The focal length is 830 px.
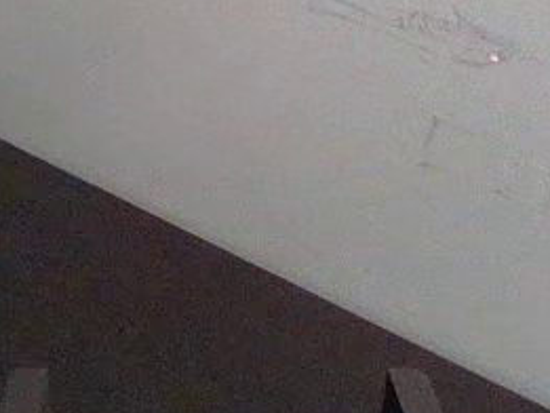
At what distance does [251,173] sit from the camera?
1.441 ft

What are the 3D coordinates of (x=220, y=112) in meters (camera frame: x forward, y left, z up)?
(0.428, 0.029, 0.049)

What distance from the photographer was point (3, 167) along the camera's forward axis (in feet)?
1.393

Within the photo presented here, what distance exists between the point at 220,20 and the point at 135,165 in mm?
96

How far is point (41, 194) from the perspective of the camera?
418mm

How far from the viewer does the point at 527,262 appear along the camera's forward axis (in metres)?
0.432

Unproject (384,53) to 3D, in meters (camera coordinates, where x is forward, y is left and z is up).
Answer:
(0.399, -0.051, 0.073)

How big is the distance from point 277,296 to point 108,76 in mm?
144

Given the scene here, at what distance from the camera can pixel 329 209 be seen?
440mm

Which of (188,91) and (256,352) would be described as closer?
(256,352)

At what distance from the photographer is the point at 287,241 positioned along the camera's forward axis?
17.81 inches

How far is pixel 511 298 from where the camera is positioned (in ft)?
1.450

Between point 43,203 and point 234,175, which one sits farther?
point 234,175

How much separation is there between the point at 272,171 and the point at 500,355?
15.3cm

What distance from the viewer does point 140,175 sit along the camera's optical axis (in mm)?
452

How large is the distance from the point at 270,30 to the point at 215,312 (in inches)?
5.49

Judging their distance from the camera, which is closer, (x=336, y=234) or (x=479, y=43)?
(x=479, y=43)

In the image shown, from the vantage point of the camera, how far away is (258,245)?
0.456m

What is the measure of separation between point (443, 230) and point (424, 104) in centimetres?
6.8

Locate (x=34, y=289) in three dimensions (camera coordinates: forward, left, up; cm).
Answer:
(36.3, 10.7, -3.7)

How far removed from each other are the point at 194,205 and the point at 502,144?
0.161m
